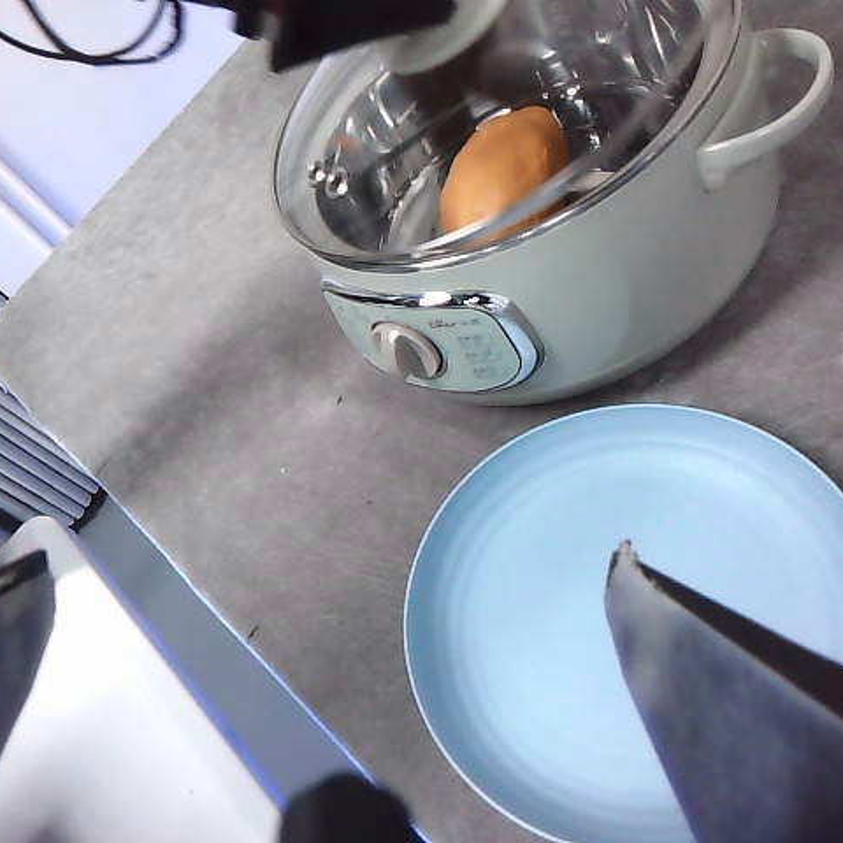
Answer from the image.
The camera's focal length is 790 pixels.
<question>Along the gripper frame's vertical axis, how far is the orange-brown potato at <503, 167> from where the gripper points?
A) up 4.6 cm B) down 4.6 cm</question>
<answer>A</answer>
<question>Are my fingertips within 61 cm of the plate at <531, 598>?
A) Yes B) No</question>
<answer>A</answer>
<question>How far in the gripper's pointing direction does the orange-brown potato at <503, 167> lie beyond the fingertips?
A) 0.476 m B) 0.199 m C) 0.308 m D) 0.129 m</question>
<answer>C</answer>
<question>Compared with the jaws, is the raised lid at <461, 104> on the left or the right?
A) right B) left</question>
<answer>A</answer>
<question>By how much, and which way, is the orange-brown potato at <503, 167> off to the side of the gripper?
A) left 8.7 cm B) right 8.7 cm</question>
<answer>B</answer>
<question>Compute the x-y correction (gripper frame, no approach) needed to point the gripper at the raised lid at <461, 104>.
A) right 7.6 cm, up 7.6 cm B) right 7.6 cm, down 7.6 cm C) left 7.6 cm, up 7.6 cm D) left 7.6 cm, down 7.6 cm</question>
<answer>A</answer>
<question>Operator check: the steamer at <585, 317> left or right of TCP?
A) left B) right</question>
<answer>B</answer>
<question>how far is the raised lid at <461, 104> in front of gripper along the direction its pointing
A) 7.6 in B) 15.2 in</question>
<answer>B</answer>
